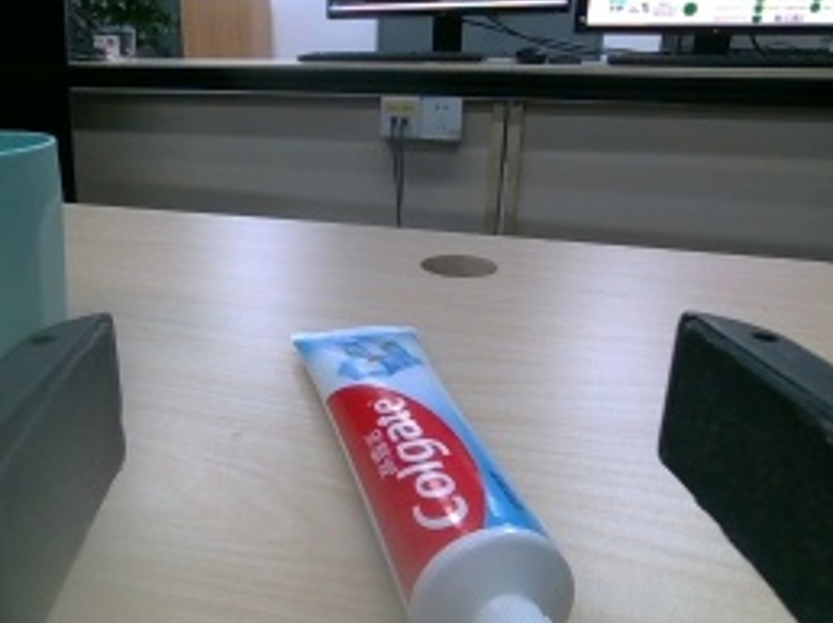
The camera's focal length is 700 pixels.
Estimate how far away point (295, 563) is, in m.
0.196
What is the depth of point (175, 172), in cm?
161.9
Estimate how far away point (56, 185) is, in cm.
27.4
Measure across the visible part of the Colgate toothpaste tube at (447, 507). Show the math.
Actual size ≈ 3.3 cm
Opposite edges: (380, 535), (505, 484)
Size in the image = sqrt((505 - 380)^2 + (535 - 484)^2) = 135 px
